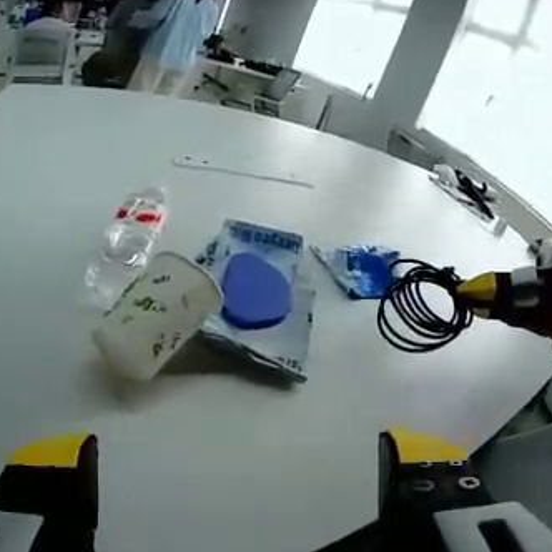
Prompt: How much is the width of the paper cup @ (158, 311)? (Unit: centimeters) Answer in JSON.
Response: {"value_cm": 5.4}

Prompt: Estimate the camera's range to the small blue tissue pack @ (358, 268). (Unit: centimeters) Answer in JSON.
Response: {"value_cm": 46.7}

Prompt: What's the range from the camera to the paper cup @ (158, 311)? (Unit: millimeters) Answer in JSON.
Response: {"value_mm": 227}

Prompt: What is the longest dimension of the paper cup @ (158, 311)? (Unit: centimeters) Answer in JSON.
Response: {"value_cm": 9.3}

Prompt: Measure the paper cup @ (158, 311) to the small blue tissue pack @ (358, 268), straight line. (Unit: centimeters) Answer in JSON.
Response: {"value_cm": 32.7}

